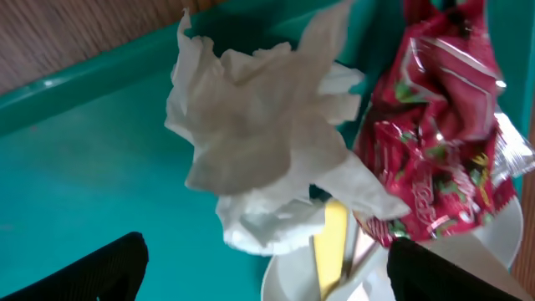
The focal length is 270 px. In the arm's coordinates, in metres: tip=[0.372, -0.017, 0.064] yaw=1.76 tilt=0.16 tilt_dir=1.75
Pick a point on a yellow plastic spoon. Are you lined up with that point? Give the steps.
Yellow plastic spoon: pixel (334, 242)
Going straight down, the gripper lands at: (255, 193)
Error right in the image ≈ 0.052 m
Error up in the image ≈ -0.057 m
Image right, in the arm's axes = (cos(yaw), sin(yaw)) = (cos(1.76), sin(1.76)) = (-0.188, 0.982)
Image up, in the arm's axes = (-sin(yaw), cos(yaw)) = (-0.982, -0.188)
Move = error right × image right + error up × image up = 0.052 × (-0.188, 0.982) + (-0.057) × (-0.982, -0.188) = (0.046, 0.062) m
New position = tip + move = (0.372, -0.017) + (0.046, 0.062) = (0.418, 0.045) m
Length of the move = √(0.046² + 0.062²) = 0.077 m
Lined up (within 0.02 m)? 0.077 ≥ 0.02, so no
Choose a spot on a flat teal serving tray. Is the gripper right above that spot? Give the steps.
Flat teal serving tray: pixel (84, 184)
Going straight down, the gripper lands at: (255, 193)
Error right in the image ≈ -0.092 m
Error up in the image ≈ -0.011 m, after correcting for the viewing angle (in raw pixels, the point is above the landing spot)
Image right, in the arm's axes = (cos(yaw), sin(yaw)) = (cos(1.76), sin(1.76)) = (-0.188, 0.982)
Image up, in the arm's axes = (-sin(yaw), cos(yaw)) = (-0.982, -0.188)
Move = error right × image right + error up × image up = -0.092 × (-0.188, 0.982) + (-0.011) × (-0.982, -0.188) = (0.028, -0.088) m
New position = tip + move = (0.372, -0.017) + (0.028, -0.088) = (0.400, -0.105) m
Length of the move = √(0.028² + (-0.088)²) = 0.092 m
Lined up (within 0.02 m)? 0.092 ≥ 0.02, so no
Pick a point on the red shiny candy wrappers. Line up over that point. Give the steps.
Red shiny candy wrappers: pixel (435, 143)
Going straight down, the gripper lands at: (255, 193)
Error right in the image ≈ 0.083 m
Error up in the image ≈ 0.022 m
Image right, in the arm's axes = (cos(yaw), sin(yaw)) = (cos(1.76), sin(1.76)) = (-0.188, 0.982)
Image up, in the arm's axes = (-sin(yaw), cos(yaw)) = (-0.982, -0.188)
Move = error right × image right + error up × image up = 0.083 × (-0.188, 0.982) + 0.022 × (-0.982, -0.188) = (-0.037, 0.077) m
New position = tip + move = (0.372, -0.017) + (-0.037, 0.077) = (0.335, 0.060) m
Length of the move = √((-0.037)² + 0.077²) = 0.085 m
Already lined up (within 0.02 m)? 0.085 ≥ 0.02, so no
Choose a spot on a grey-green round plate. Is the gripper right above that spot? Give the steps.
Grey-green round plate: pixel (289, 283)
Going straight down, the gripper lands at: (255, 193)
Error right in the image ≈ 0.026 m
Error up in the image ≈ -0.100 m
Image right, in the arm's axes = (cos(yaw), sin(yaw)) = (cos(1.76), sin(1.76)) = (-0.188, 0.982)
Image up, in the arm's axes = (-sin(yaw), cos(yaw)) = (-0.982, -0.188)
Move = error right × image right + error up × image up = 0.026 × (-0.188, 0.982) + (-0.100) × (-0.982, -0.188) = (0.093, 0.044) m
New position = tip + move = (0.372, -0.017) + (0.093, 0.044) = (0.465, 0.027) m
Length of the move = √(0.093² + 0.044²) = 0.103 m
Lined up (within 0.02 m)? 0.103 ≥ 0.02, so no
